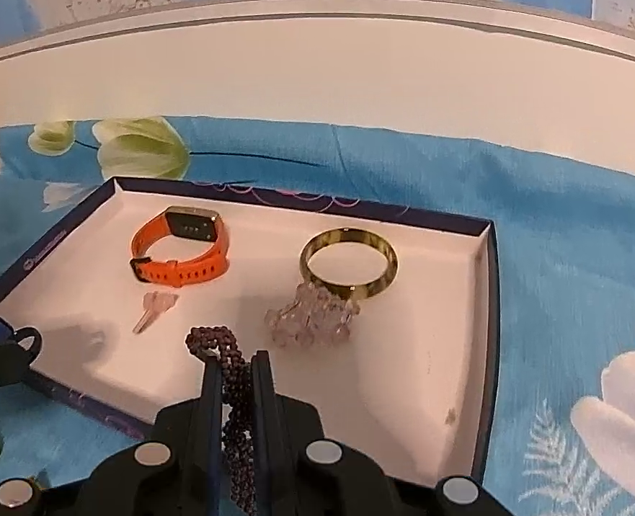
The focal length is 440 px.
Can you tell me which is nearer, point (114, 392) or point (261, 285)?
point (114, 392)

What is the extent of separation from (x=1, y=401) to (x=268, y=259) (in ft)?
0.640

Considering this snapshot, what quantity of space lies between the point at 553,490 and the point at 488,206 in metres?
0.223

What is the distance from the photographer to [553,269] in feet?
0.903

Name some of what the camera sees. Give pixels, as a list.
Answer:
- orange watch (184, 248)
- small pink ring (153, 308)
- dark purple beaded bracelet (233, 394)
- brown bangle (350, 261)

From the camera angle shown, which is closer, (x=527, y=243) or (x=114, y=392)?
(x=114, y=392)

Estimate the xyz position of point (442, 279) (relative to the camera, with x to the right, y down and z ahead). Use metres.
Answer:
(0.080, 0.014, 0.274)

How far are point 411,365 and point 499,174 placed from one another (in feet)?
0.589

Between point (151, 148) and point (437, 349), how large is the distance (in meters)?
0.328

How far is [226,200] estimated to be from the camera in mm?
322

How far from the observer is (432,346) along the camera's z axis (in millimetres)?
235

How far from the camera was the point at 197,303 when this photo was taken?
0.863 ft

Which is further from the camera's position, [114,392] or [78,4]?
[78,4]

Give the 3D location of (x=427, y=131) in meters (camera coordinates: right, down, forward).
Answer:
(0.092, -0.101, 0.343)

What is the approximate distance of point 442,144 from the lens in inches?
13.16

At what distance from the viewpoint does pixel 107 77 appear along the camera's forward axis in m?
0.397

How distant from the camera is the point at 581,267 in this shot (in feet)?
0.904

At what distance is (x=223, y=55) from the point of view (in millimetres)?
353
